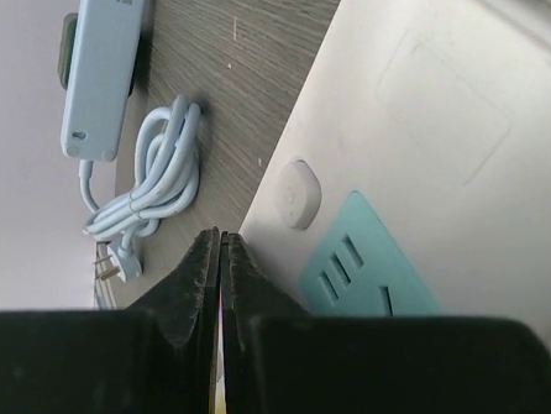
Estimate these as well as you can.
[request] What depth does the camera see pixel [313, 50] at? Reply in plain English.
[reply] The z-distance from the camera to pixel [313, 50] is 6.7 inches.
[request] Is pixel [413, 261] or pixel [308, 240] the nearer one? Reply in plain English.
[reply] Comparing pixel [413, 261] with pixel [308, 240], the nearer to the camera is pixel [413, 261].
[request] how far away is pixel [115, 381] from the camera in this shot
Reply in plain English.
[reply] Pixel [115, 381] sits 1.3 inches from the camera.
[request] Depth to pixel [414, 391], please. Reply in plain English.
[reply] The z-distance from the camera to pixel [414, 391] is 1.3 inches.
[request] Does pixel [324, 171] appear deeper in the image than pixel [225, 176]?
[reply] nope
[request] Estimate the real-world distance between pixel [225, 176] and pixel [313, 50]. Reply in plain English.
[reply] The segment joining pixel [225, 176] and pixel [313, 50] has a length of 3.6 inches.
